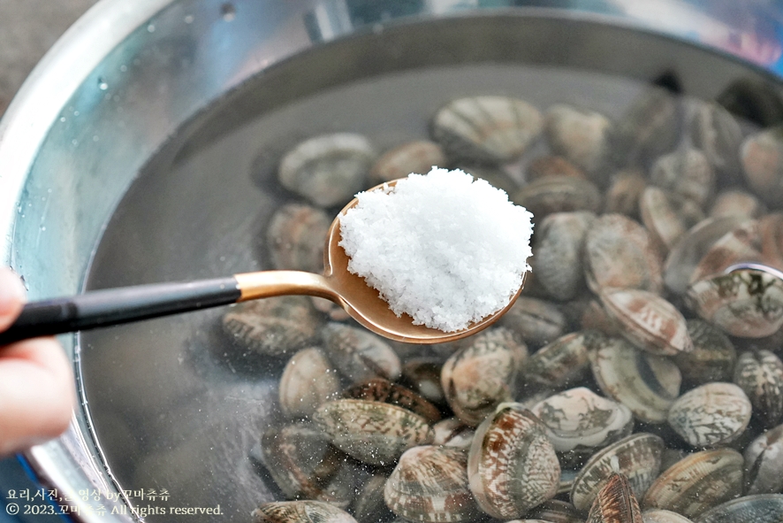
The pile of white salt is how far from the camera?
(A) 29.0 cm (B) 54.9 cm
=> A
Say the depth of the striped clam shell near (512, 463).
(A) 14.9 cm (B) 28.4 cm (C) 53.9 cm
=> B
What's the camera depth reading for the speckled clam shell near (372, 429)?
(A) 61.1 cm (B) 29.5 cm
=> B
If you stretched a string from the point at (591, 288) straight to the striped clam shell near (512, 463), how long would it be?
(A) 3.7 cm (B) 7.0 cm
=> B
